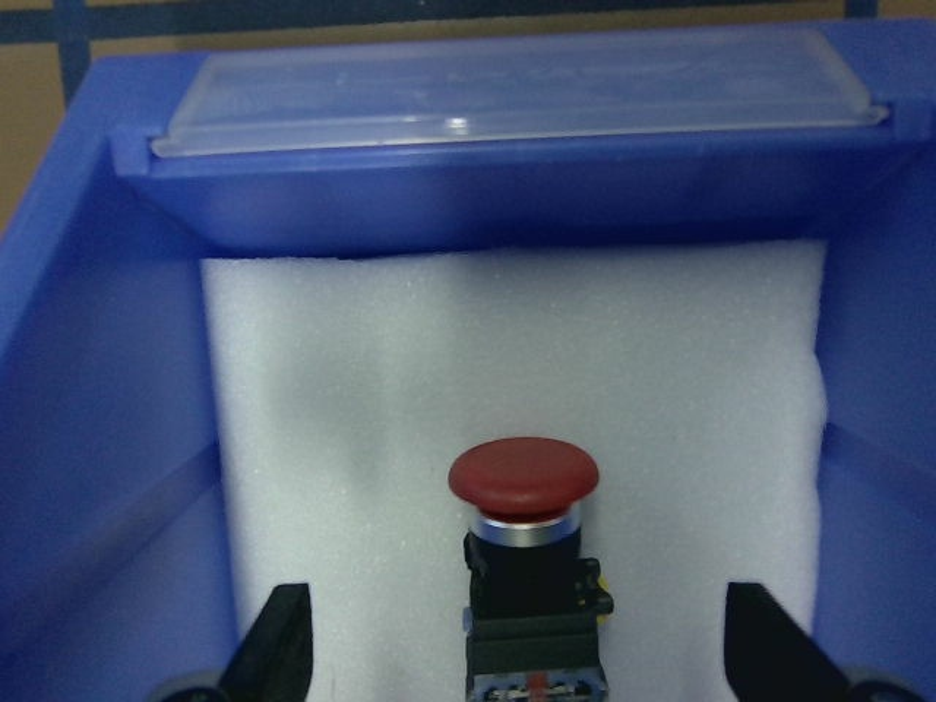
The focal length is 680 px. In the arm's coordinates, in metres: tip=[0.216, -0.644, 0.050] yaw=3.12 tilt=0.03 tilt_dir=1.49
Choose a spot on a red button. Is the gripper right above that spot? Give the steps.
Red button: at (524, 478)
Where the gripper would land: (521, 576)
Error right in the picture ≈ 0.000 m
Error up in the picture ≈ 0.027 m
Picture right, in the arm's axes = (cos(yaw), sin(yaw)) = (cos(3.12), sin(3.12)) = (-1.000, 0.022)
Picture up, in the arm's axes = (-sin(yaw), cos(yaw)) = (-0.022, -1.000)
Move = error right × picture right + error up × picture up = 0.000 × (-1.000, 0.022) + 0.027 × (-0.022, -1.000) = (-0.001, -0.027) m
Target = tip + move = (0.216, -0.644) + (-0.001, -0.027) = (0.215, -0.671) m
Distance to move = √((-0.001)² + (-0.027)²) = 0.027 m
Lined up (within 0.02 m)? 0.027 ≥ 0.02, so no
